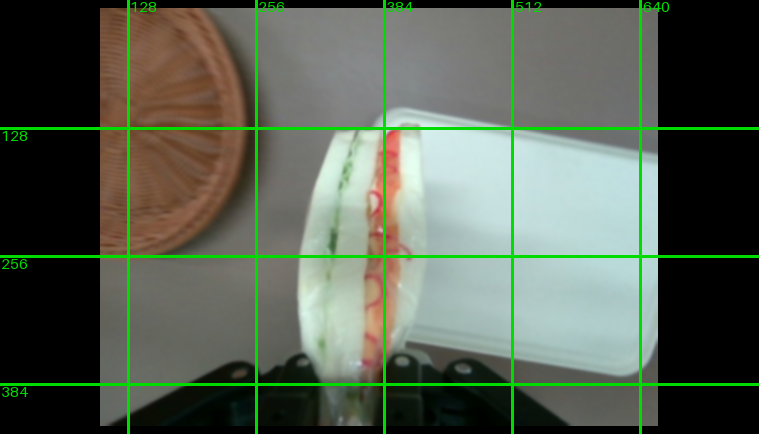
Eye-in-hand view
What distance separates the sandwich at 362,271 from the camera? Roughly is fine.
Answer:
From where the picture was taken, the sandwich at 362,271 is about 5 inches away.
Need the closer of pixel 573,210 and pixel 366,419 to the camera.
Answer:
Pixel 573,210 and pixel 366,419 differ in depth, and the closer of them is pixel 366,419.
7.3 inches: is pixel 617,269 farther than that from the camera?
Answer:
Yep
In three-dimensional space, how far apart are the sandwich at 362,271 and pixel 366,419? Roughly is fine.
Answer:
The sandwich at 362,271 and pixel 366,419 sit about 2 inches from each other.
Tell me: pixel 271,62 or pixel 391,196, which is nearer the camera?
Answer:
Of pixel 271,62 and pixel 391,196, the one in front from the camera's view is pixel 391,196.
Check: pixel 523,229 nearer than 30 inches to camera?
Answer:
Yep
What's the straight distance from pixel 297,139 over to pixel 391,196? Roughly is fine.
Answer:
The straight-line distance between pixel 297,139 and pixel 391,196 is 11 inches.
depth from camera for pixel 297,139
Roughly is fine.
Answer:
Measured from the camera, pixel 297,139 is 16 inches away.
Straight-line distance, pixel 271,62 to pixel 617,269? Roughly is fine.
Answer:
Taking depth into account, pixel 271,62 and pixel 617,269 are 18 inches apart.
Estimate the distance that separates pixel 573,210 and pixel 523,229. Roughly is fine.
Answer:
Pixel 523,229 lies at a distance from pixel 573,210 of about 2 inches.
